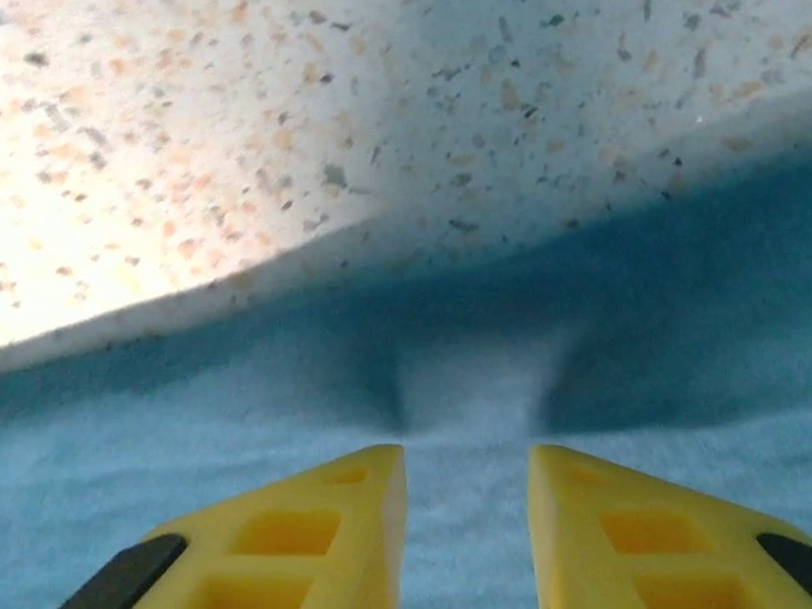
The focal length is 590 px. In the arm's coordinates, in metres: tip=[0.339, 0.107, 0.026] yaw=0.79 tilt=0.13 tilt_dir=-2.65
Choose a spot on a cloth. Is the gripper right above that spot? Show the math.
Cloth: pixel (725, 324)
Spot straight below the gripper: (475, 414)
Error right in the picture ≈ 0.040 m
Error up in the picture ≈ 0.021 m
Picture right, in the arm's axes = (cos(yaw), sin(yaw)) = (cos(0.79), sin(0.79)) = (0.704, 0.710)
Picture up, in the arm's axes = (-sin(yaw), cos(yaw)) = (-0.710, 0.704)
Move = error right * picture right + error up * picture up = 0.040 * (0.704, 0.710) + 0.021 * (-0.710, 0.704) = (0.013, 0.043) m
Target = tip + move = (0.339, 0.107) + (0.013, 0.043) = (0.352, 0.150) m
Distance to move = sqrt(0.013^2 + 0.043^2) = 0.045 m
Lined up (within 0.02 m)? 0.045 >= 0.02, so no
